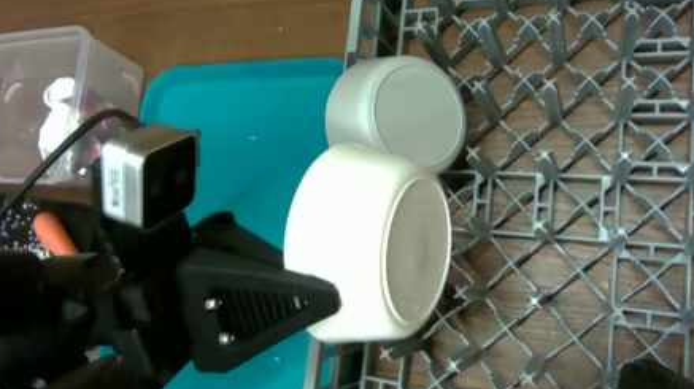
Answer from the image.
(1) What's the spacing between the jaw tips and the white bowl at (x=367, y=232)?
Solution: My estimate: 15.2 cm.
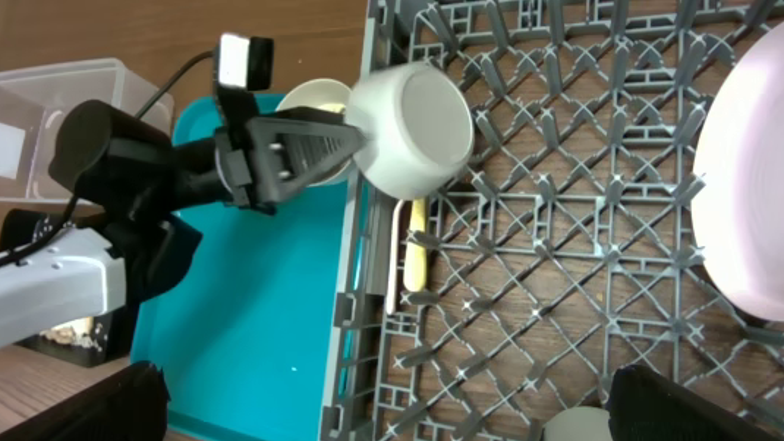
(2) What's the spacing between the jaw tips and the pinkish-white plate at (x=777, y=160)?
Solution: My estimate: 33.8 cm.
